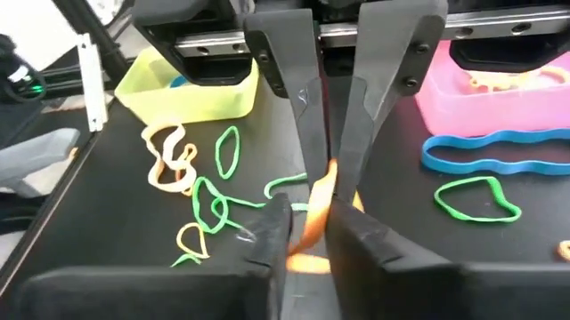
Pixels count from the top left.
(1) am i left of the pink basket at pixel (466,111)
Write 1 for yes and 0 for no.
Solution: 1
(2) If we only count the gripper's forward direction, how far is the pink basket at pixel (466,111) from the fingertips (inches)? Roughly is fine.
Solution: ~7 inches
